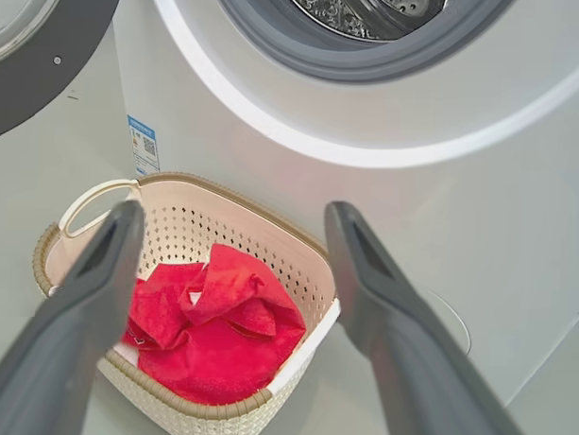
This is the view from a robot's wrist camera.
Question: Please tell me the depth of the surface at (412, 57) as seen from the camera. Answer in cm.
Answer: around 39.2 cm

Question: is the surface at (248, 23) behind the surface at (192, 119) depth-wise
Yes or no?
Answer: no

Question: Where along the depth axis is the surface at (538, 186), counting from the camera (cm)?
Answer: around 37.3 cm

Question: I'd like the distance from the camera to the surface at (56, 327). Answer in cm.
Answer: around 7.0 cm

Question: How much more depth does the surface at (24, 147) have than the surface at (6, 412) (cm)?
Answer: around 76.7 cm

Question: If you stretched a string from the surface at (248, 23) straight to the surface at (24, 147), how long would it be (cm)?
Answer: around 59.0 cm

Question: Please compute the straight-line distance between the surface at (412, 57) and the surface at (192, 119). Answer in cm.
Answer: around 28.6 cm

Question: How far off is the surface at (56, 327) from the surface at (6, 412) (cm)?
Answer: around 1.5 cm

